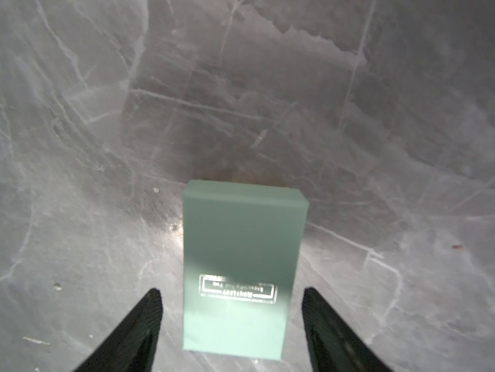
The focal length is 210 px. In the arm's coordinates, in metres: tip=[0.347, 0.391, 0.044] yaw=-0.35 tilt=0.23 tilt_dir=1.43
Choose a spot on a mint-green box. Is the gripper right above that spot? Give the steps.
Mint-green box: at (240, 245)
Spot straight below the gripper: (226, 301)
Offset right in the image ≈ 0.006 m
Offset up in the image ≈ 0.027 m
Image right, in the arm's axes = (cos(yaw), sin(yaw)) = (cos(-0.35), sin(-0.35)) = (0.939, -0.343)
Image up, in the arm's axes = (-sin(yaw), cos(yaw)) = (0.343, 0.939)
Move = offset right * image right + offset up * image up = 0.006 * (0.939, -0.343) + 0.027 * (0.343, 0.939) = (0.015, 0.023) m
New position = tip + move = (0.347, 0.391) + (0.015, 0.023) = (0.362, 0.414) m
Length of the move = sqrt(0.015^2 + 0.023^2) = 0.027 m
Lined up (within 0.02 m)? 0.027 >= 0.02, so no
